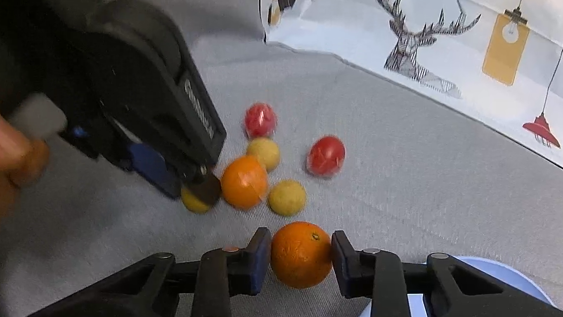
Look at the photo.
In standard image coordinates, is the x value of the grey cloth at (x=427, y=180) greater than half the image width? Answer: Yes
If this photo were converted to a disparity image with closer points shown lighter, which would be lighter, the orange at (x=301, y=253) or the yellow fruit at (x=287, y=199)? Answer: The orange
To put the grey cloth at (x=427, y=180) at the image centre by sliding the object itself, should it move left or right? Answer: Left
